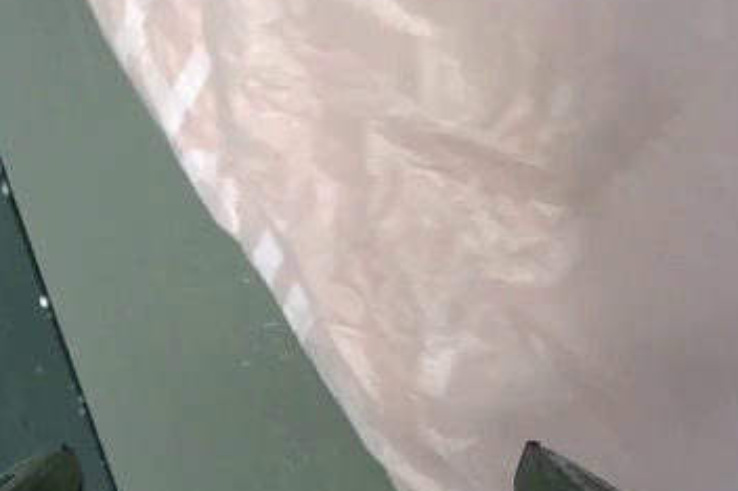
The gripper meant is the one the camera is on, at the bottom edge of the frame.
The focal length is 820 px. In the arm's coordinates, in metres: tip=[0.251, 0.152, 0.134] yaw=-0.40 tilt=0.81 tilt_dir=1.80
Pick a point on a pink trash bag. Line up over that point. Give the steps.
Pink trash bag: pixel (590, 150)
Going straight down, the gripper lands at: (409, 405)
Gap right in the picture ≈ 0.036 m
Gap up in the picture ≈ 0.058 m
Picture right, in the arm's axes = (cos(yaw), sin(yaw)) = (cos(-0.40), sin(-0.40)) = (0.921, -0.389)
Picture up, in the arm's axes = (-sin(yaw), cos(yaw)) = (0.389, 0.921)
Move = gap right * picture right + gap up * picture up = 0.036 * (0.921, -0.389) + 0.058 * (0.389, 0.921) = (0.056, 0.039) m
New position = tip + move = (0.251, 0.152) + (0.056, 0.039) = (0.307, 0.191) m
Length of the move = sqrt(0.056^2 + 0.039^2) = 0.068 m
Lined up before the move (within 0.02 m)? 0.068 >= 0.02, so no
